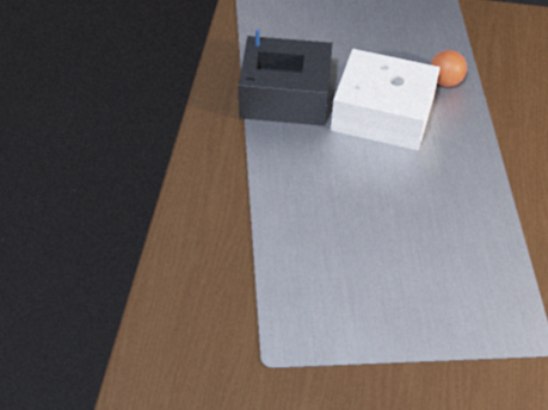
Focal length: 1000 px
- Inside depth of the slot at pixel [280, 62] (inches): 1.0 in
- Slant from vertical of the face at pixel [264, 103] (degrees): 0 degrees
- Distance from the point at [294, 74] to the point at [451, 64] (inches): 7.0 in
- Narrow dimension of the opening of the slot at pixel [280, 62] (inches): 1.1 in
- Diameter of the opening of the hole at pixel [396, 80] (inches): 0.6 in
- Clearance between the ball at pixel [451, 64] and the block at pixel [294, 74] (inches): 4.3 in
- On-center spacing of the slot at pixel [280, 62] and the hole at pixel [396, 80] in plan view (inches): 5.0 in
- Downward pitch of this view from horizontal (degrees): 52 degrees
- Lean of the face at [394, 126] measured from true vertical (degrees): 0 degrees
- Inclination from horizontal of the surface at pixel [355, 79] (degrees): 0 degrees
